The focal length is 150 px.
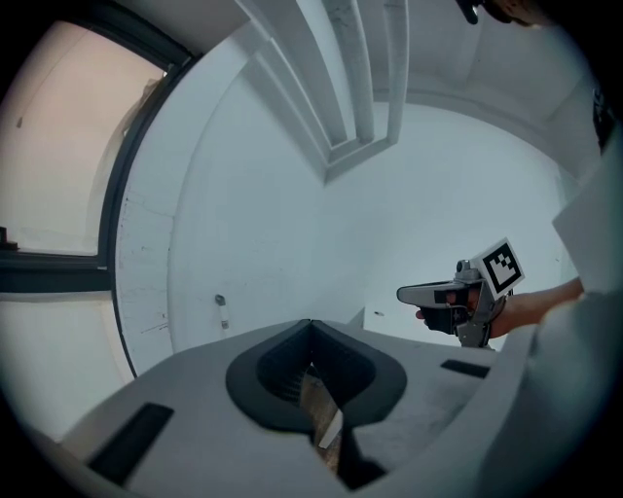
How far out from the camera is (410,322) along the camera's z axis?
32.31 inches

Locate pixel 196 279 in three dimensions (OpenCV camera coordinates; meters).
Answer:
(-0.322, 0.085, 0.350)

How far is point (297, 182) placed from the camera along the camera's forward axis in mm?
750

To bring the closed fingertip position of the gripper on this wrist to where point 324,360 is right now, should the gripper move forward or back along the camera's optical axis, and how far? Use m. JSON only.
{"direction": "back", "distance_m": 0.026}

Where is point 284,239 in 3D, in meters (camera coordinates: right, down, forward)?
(-0.133, -0.050, 0.743)

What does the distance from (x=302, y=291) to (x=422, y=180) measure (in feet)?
3.947

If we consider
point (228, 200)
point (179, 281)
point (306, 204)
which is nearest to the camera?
point (179, 281)

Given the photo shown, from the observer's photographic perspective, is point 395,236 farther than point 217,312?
Yes

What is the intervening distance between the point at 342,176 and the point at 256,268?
941 millimetres

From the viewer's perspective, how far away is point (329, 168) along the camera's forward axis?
1.111 m

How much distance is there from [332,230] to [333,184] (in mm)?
370

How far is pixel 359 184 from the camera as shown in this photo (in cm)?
101.8

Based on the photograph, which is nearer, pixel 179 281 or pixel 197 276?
pixel 179 281

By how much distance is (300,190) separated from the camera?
2.602 feet

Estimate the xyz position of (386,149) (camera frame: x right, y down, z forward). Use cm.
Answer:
(59.8, -79.2, 95.2)

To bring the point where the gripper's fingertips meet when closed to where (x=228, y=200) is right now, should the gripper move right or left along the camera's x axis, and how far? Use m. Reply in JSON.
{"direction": "left", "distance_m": 0.262}

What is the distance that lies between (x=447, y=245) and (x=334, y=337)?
1.139m

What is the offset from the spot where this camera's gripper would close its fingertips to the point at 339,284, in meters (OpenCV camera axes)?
(0.195, 0.197, 0.915)

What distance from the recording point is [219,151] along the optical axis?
33.1cm

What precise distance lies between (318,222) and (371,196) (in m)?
0.431

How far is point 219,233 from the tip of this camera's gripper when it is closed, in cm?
42.0

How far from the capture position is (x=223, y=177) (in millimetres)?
370

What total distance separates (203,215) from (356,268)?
0.916m

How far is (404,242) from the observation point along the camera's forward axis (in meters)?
0.886

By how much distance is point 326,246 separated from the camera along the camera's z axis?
3.526ft

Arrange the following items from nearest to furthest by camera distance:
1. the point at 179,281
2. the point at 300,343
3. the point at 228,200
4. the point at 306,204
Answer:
the point at 300,343
the point at 179,281
the point at 228,200
the point at 306,204

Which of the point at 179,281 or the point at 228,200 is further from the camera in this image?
the point at 228,200
